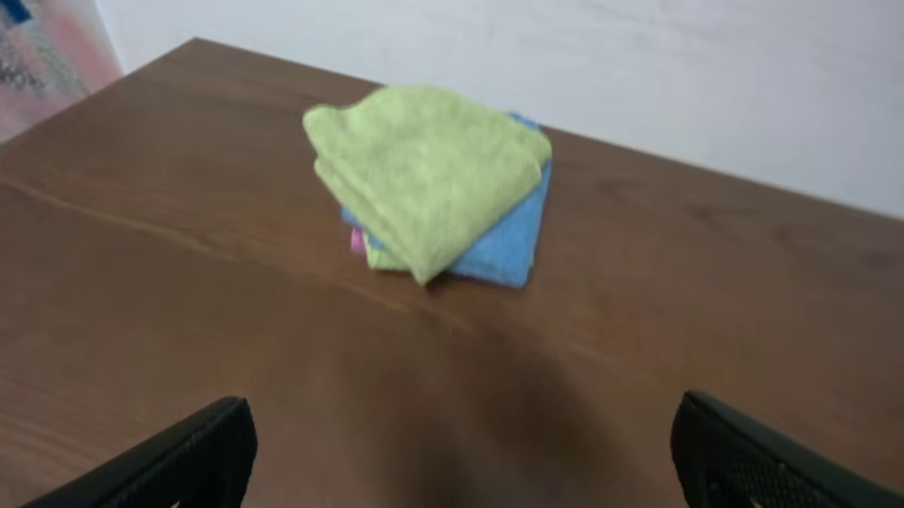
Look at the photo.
tool tip to the fuzzy green fabric @ (428, 164) ... 0.306 metres
